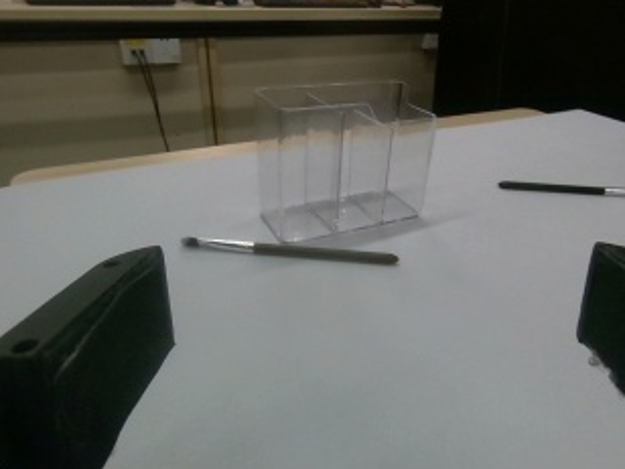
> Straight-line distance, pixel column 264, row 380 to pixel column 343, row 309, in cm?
Straight line: 6.9 cm.
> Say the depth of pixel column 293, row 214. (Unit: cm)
I'd say 31.6 cm.
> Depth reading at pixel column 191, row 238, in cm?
Somewhere near 32.5 cm.
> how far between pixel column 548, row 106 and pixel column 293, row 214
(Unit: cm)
131.8 cm
